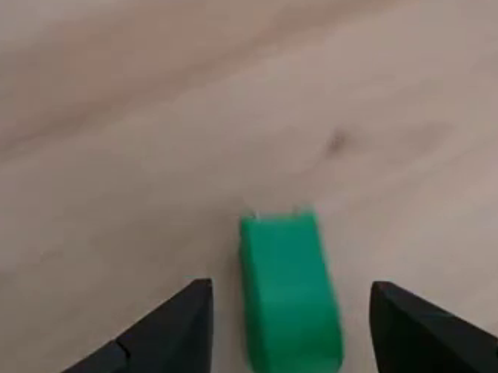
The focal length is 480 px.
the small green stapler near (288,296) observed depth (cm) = 10
